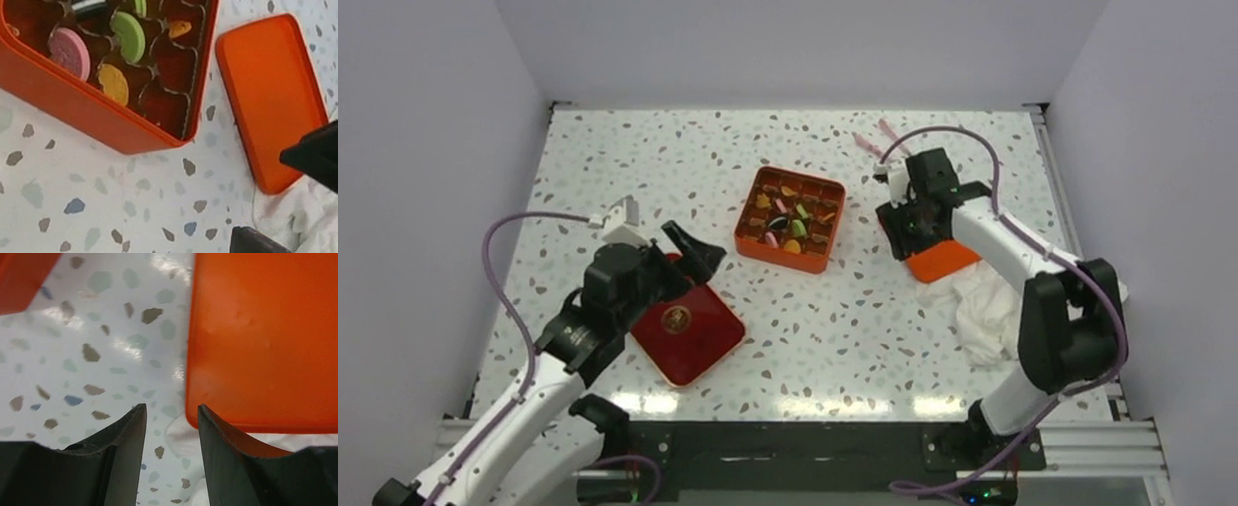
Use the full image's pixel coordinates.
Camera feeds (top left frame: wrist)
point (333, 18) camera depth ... 0.779 m
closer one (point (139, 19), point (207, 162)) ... Point (139, 19)
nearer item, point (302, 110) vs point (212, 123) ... Point (212, 123)
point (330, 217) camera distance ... 0.592 m
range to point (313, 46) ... 0.710 m
